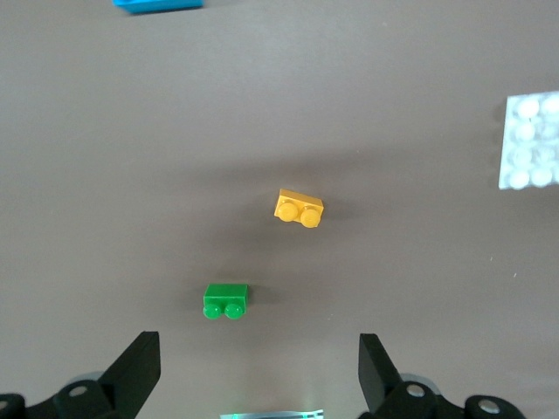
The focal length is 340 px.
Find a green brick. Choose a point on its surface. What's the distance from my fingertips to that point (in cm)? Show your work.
Where the fingertips would meet: pixel (260, 341), depth ≈ 16.4 cm
Green brick: pixel (225, 301), depth ≈ 50.3 cm
Forward = object depth - fingertip depth = 50.3 - 16.4 = 33.9 cm
Right of the fingertips ≈ -7.4 cm
Down from the fingertips ≈ 6.9 cm
Straight-line distance = sqrt(forward^2 + right^2 + down^2) = sqrt(33.9^2 + (-7.4)^2 + 6.9^2) = 35.4 cm
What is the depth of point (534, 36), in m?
0.428
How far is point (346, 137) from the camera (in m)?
0.465
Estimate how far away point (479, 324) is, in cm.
57.0
